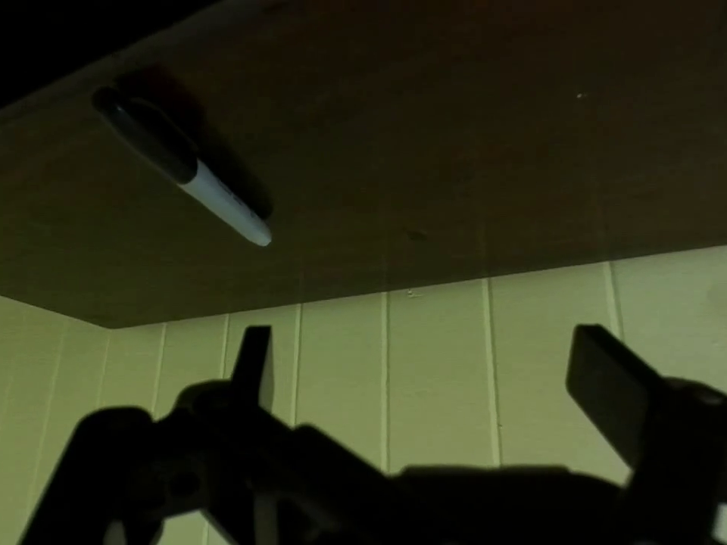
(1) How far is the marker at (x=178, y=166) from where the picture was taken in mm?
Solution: 234
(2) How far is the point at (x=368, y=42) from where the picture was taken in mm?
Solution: 192
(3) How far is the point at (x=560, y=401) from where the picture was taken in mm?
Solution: 364
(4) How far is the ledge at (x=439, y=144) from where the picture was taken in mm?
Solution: 249
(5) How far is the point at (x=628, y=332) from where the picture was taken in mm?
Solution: 358
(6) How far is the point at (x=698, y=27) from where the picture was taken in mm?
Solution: 189
